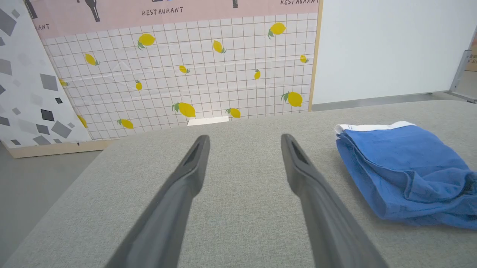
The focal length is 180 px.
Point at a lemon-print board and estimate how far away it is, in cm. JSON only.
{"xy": [169, 70], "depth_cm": 86.5}
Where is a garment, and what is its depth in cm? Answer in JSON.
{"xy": [414, 179], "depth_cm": 19.5}
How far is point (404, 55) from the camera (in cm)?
111.2
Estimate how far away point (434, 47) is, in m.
1.097
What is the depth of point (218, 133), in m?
0.427
